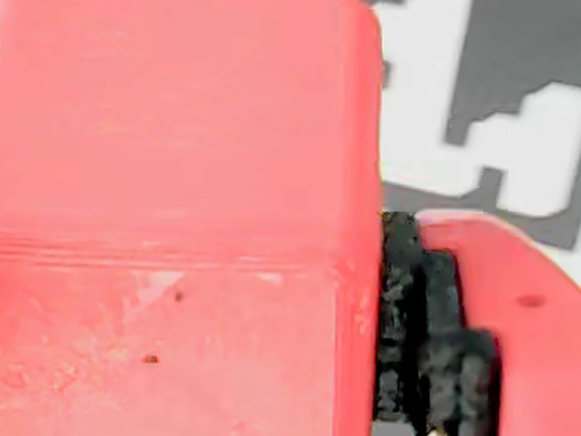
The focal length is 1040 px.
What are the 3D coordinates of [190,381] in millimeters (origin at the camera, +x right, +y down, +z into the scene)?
(-9, 15, 96)

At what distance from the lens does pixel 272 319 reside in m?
0.09

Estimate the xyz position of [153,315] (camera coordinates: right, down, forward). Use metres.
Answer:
(-0.012, 0.009, 0.093)

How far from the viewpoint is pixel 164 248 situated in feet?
0.30

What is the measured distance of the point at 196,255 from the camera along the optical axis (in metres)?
0.09

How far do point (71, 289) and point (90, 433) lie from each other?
0.01 metres

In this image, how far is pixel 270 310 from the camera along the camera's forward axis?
0.303 ft

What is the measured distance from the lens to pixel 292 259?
0.296ft

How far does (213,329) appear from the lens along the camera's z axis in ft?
0.31

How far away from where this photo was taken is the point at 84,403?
3.82 inches

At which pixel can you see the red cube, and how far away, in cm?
(152, 255), 9.0 cm

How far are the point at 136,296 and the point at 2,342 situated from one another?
1.4 centimetres

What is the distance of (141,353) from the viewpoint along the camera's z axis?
0.10m
